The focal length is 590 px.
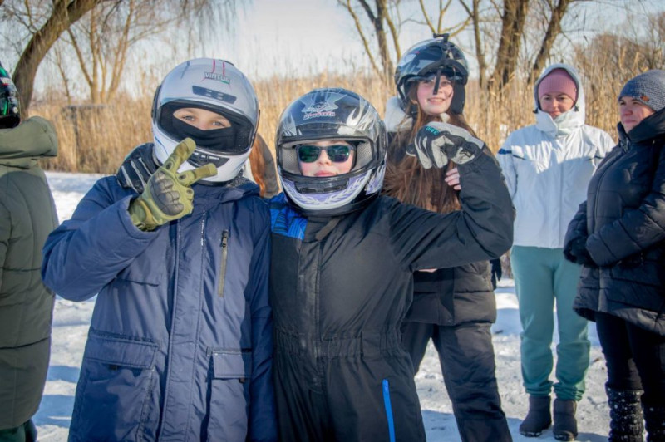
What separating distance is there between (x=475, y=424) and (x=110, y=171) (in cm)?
1069

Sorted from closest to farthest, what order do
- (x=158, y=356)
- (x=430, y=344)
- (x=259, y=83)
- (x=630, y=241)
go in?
(x=158, y=356) → (x=630, y=241) → (x=430, y=344) → (x=259, y=83)

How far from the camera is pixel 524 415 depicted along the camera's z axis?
3.54 meters

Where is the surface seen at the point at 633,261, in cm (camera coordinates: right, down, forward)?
(146, 20, 284)

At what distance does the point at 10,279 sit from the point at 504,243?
1.92 meters

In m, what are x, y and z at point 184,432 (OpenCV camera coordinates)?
(-0.42, 0.60, 1.67)

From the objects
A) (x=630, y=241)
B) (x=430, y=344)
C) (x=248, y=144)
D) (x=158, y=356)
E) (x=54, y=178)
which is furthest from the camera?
(x=54, y=178)

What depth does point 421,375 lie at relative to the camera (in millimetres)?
4121

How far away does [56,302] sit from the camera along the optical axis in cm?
570

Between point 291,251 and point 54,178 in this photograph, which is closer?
point 291,251

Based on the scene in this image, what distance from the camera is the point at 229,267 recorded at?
5.92 feet

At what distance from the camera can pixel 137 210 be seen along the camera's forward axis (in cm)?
161

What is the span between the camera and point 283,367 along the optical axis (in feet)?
6.35

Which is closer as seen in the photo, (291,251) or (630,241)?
(291,251)

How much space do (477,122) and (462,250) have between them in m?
5.47

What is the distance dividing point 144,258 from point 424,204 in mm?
1377

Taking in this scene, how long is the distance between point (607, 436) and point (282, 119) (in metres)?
2.53

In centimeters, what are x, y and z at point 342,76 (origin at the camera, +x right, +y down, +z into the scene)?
(14, -216, 878)

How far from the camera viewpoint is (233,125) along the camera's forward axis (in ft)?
6.83

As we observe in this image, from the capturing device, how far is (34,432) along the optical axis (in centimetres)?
273

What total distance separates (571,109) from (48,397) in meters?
3.75

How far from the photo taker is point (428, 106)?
2.95 m

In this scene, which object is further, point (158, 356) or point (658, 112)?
point (658, 112)
